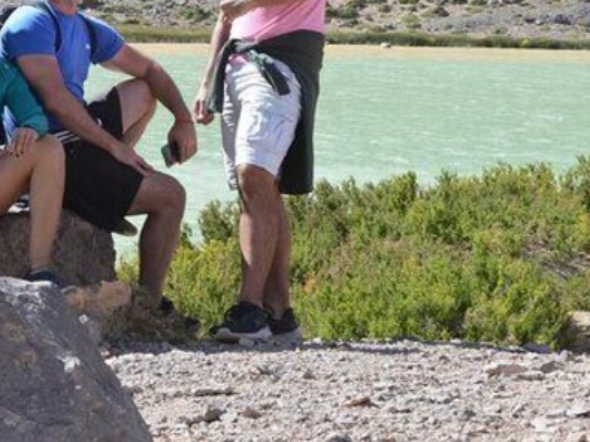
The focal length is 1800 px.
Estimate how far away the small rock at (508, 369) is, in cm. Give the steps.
Opposite edges: (482, 369), (528, 371)
Real span ~ 15.4 cm
Apparent span = sqrt((528 - 482)**2 + (371 - 369)**2) = 46 px
Depth = focal length * real span / apparent span = 1800 * 15.4 / 46 = 602.6 cm
